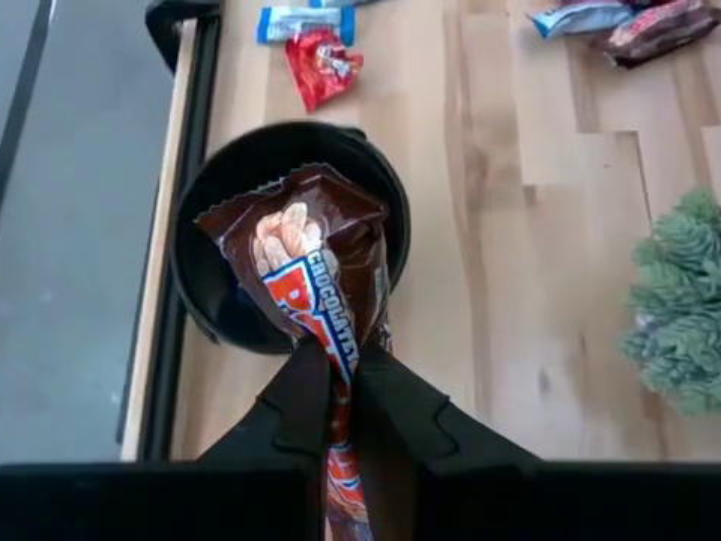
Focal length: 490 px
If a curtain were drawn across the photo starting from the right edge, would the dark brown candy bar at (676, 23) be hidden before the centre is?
yes
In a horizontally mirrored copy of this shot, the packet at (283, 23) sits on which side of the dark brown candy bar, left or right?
right
